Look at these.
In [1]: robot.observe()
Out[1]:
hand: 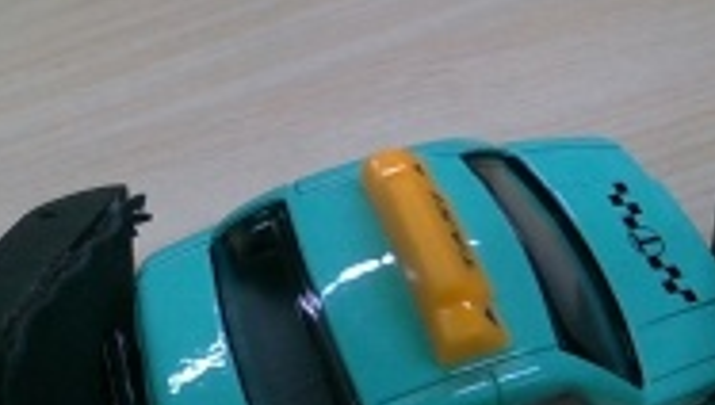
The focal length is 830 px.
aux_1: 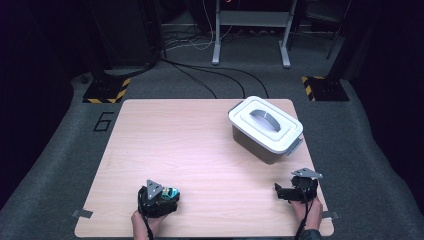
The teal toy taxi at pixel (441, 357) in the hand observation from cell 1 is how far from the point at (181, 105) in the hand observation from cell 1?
9.5 cm
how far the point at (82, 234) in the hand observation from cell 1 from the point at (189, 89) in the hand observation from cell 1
7.2 cm
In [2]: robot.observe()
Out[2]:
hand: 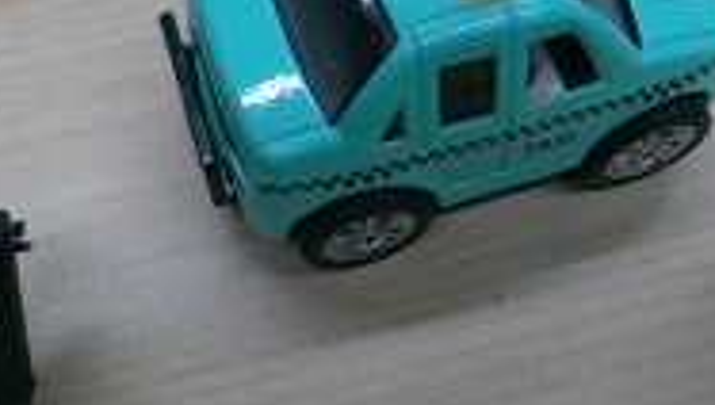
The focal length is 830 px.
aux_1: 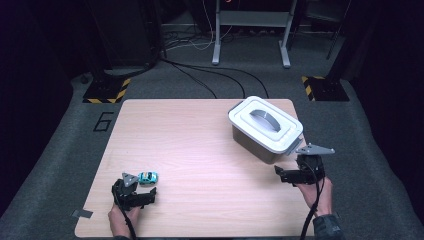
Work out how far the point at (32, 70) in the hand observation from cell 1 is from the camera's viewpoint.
14.9 cm
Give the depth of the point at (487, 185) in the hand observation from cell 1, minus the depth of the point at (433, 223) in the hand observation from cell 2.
-3.0 cm
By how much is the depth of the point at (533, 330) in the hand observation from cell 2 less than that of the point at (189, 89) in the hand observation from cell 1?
4.7 cm
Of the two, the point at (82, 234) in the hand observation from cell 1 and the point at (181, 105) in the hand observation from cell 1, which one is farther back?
the point at (181, 105) in the hand observation from cell 1
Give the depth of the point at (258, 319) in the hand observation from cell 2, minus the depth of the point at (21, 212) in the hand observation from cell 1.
-3.1 cm
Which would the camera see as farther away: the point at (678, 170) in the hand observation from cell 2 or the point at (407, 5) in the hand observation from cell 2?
the point at (678, 170) in the hand observation from cell 2
